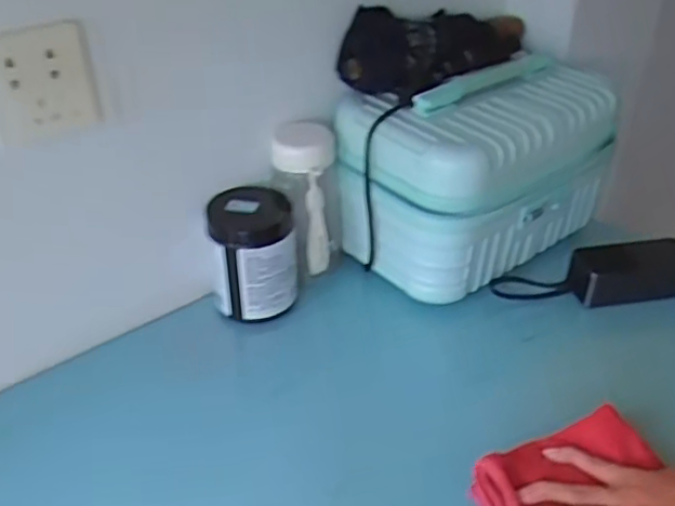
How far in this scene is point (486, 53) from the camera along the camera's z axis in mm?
710

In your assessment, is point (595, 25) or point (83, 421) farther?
point (595, 25)

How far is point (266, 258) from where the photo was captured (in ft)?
2.202

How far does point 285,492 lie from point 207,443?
0.101 m

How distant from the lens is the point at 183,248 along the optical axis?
0.695m

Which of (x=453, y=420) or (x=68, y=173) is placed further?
(x=453, y=420)

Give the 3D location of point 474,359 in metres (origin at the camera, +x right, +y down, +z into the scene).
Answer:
(0.147, 0.115, 0.733)

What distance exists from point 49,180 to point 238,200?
0.186 meters

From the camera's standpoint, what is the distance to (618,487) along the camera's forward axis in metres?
0.523

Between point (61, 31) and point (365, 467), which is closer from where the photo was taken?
point (61, 31)

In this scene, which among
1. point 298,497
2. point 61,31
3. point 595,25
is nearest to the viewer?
point 61,31

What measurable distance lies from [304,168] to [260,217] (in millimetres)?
69

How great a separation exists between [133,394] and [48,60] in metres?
0.326

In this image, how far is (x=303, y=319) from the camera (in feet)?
2.413

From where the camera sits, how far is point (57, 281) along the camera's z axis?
62.9 centimetres

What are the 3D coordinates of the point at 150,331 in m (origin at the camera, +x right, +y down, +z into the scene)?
(-0.195, 0.082, 0.712)

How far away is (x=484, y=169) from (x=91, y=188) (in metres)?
0.353

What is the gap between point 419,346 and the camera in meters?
0.735

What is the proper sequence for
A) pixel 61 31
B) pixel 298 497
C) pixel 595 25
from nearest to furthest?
pixel 61 31 → pixel 298 497 → pixel 595 25

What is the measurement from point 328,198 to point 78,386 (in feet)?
1.025

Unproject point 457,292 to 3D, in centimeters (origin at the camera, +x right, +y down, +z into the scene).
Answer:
(12.5, 4.1, 71.2)

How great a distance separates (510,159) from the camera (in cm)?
64.6

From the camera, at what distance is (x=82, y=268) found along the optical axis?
644 mm
